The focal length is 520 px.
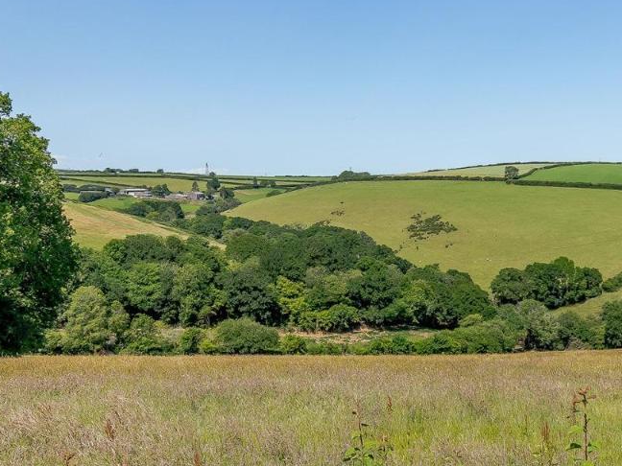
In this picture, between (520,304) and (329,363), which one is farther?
(520,304)

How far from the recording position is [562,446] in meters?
6.17

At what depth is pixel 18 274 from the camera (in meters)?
21.5

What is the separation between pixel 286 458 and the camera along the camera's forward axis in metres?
6.45

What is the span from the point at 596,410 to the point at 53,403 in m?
9.10

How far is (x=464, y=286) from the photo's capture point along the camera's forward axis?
75.6 m

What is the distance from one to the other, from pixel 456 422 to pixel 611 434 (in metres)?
2.27

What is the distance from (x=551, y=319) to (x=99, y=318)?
56.4 metres

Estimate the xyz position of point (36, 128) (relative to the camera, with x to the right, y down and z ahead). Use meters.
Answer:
(-12.05, -4.55, 24.98)

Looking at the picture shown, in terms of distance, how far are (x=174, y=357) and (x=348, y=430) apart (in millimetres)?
12338

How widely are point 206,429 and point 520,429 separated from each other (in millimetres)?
4647

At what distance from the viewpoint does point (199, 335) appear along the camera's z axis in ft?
228

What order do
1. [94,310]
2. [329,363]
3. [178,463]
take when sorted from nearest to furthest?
[178,463]
[329,363]
[94,310]

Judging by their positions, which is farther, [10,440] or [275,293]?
[275,293]

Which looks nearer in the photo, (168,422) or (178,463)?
(178,463)

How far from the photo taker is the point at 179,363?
14.9m

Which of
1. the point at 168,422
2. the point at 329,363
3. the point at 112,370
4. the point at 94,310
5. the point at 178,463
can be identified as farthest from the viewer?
the point at 94,310

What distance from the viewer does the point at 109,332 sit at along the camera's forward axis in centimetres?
6513

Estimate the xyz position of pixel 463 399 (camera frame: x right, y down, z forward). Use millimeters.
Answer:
(2806, 3062, 9064)

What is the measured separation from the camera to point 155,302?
253ft

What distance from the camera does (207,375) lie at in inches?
478

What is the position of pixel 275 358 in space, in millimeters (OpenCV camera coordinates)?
(-1195, 4581, 18771)

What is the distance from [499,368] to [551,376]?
2.21 meters
